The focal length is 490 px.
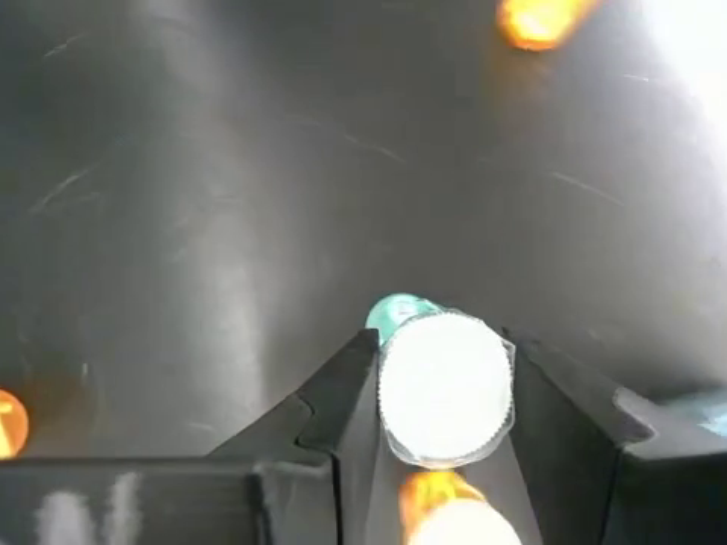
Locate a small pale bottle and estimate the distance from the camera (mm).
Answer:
(443, 383), 92 mm

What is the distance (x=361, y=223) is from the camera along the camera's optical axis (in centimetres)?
26.7

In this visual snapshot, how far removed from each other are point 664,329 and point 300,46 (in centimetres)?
25.9

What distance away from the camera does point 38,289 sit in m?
0.257

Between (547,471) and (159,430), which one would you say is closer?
(547,471)

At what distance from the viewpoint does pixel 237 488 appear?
3.6 centimetres

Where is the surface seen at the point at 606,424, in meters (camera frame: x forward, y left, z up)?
(0.062, -0.032, -0.020)

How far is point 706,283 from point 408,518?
0.700 ft

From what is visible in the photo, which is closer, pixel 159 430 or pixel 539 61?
pixel 159 430

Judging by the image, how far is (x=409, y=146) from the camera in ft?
0.893

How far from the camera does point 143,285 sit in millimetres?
259

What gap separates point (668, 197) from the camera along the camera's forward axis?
0.904ft

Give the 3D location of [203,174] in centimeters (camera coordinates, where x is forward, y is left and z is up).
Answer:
(26.6, 8.3, 5.1)

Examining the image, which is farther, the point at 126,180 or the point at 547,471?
the point at 126,180

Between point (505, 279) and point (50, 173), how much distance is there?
243 millimetres

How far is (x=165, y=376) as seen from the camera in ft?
0.839

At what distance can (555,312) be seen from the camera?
26.6 centimetres

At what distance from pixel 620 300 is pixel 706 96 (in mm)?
140
